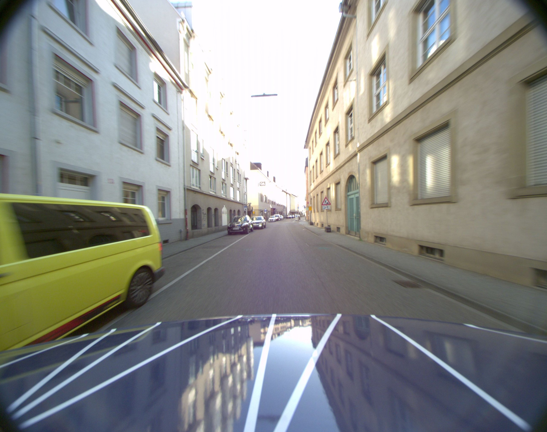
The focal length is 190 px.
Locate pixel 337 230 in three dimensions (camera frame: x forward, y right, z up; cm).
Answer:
(1556, 508, -102)

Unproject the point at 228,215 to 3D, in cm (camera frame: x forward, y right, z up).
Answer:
(2222, -529, 31)

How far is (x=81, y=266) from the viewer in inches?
97.3

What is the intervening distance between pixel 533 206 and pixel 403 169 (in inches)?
148

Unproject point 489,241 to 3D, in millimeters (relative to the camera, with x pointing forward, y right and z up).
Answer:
(4228, 4733, -515)

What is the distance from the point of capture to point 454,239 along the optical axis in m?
5.06

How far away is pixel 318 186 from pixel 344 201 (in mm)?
9852

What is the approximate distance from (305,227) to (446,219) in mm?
19270

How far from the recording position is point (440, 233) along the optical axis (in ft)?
17.8

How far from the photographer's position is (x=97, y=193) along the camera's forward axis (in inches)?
253

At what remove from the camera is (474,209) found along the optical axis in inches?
178

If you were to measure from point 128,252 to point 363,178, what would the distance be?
1020 centimetres

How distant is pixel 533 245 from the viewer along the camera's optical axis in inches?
138

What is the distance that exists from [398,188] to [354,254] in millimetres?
3063

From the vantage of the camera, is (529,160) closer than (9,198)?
Yes

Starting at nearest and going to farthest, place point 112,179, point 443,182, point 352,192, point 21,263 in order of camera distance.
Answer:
1. point 21,263
2. point 443,182
3. point 112,179
4. point 352,192

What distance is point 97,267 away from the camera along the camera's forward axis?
2.67 metres

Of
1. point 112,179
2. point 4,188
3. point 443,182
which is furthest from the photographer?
point 112,179

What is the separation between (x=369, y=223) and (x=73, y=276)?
1018 cm

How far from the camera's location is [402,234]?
23.2 ft

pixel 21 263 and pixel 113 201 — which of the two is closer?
pixel 21 263

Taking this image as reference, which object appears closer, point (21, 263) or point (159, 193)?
point (21, 263)

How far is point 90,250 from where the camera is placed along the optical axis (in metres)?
2.68
